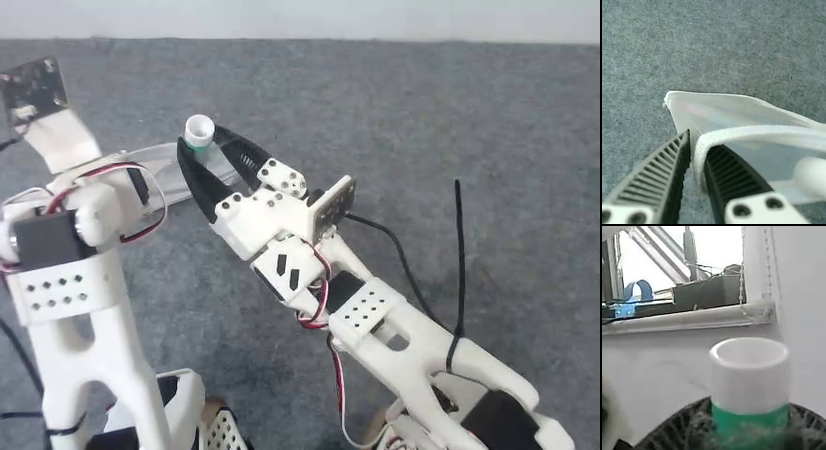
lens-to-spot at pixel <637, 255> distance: 1.30 m
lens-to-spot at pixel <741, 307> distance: 0.64 m
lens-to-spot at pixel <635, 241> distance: 1.31 m
